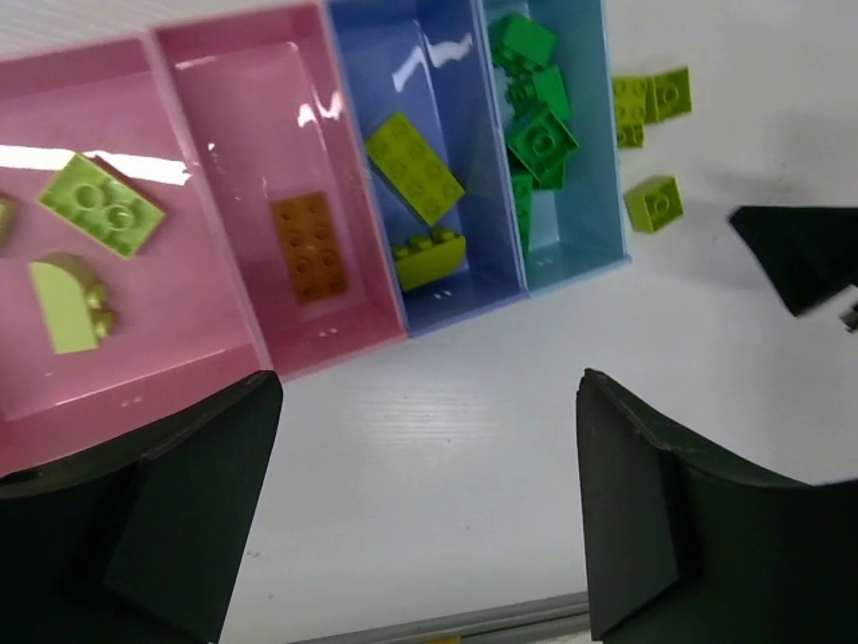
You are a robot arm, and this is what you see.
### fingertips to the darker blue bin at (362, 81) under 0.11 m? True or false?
false

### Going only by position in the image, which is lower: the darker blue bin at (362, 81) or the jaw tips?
the jaw tips

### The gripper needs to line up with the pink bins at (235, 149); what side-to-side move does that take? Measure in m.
left 0.104

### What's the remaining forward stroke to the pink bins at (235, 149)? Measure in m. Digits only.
0.181

